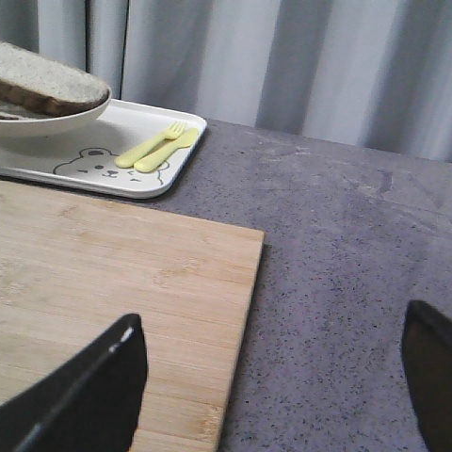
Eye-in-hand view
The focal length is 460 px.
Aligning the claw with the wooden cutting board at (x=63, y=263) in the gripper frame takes 16.1cm to the left and 8.8cm down.
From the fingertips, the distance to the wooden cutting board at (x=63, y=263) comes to 28.6cm.
